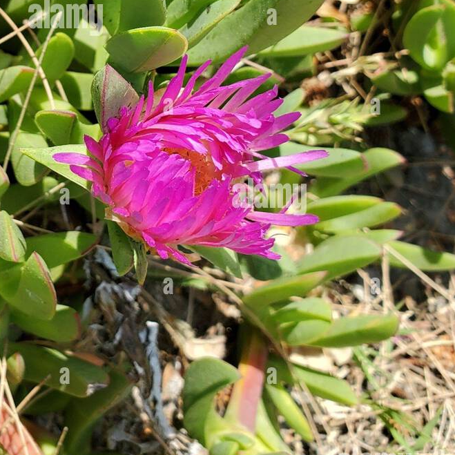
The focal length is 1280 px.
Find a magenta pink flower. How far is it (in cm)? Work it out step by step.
Position in the image: (192, 164)
Endpoints: (76, 174), (325, 150)
Size in pixels = √((325 − 76)² + (174 − 150)²) = 250 px
Real size ≈ 7.5 cm
Depth = focal length × real size / size in pixels = 1280 × 7.5 / 250 = 38.4 cm
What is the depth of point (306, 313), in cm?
47.8
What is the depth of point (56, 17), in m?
0.440
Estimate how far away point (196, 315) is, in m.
0.514
